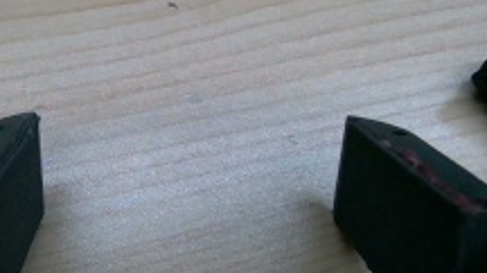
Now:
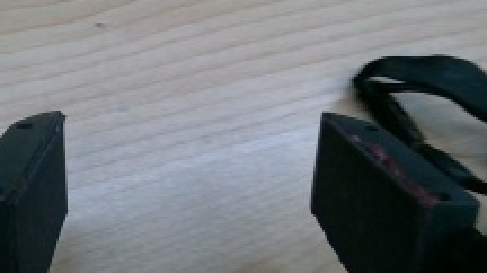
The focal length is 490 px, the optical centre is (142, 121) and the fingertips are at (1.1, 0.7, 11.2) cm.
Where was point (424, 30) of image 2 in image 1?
out of view
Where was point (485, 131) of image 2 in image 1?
out of view
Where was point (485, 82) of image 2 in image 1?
out of view
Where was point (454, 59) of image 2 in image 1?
out of view
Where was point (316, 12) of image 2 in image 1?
out of view
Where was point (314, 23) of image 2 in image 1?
[422, 8]
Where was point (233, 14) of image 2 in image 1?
out of view
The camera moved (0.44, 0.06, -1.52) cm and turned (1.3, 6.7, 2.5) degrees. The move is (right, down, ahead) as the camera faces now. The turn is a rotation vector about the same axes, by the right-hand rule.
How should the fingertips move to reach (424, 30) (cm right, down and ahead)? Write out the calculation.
Match in image 1: out of view, so can't triangulate
Depth ≈ 16.2 cm
Right of the camera = (x - centre x) * depth / focal length = (424 - 142) * 16.2 / 490 = 9.3 cm
Down from the camera = (y - centre y) * depth / focal length = (30 - 121) * 16.2 / 490 = -3.0 cm
Offset = (right, down, depth) - fingertips = (9.3, -3.0, 16.2) - (1.1, 0.7, 11.2) = (8.2, -3.7, 5.0) cm
Is that point where the fingertips would close? no
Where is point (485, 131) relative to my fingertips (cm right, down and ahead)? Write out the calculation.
Match in image 1: out of view, so can't triangulate
Depth ≈ 14.2 cm
Right of the camera ≈ 10.1 cm
Down from the camera ≈ 0.3 cm
Offset = (right, down, depth) - fingertips = (10.1, 0.3, 14.2) - (1.1, 0.7, 11.2) = (9.0, -0.4, 3.0) cm
Is that point where the fingertips would close? no
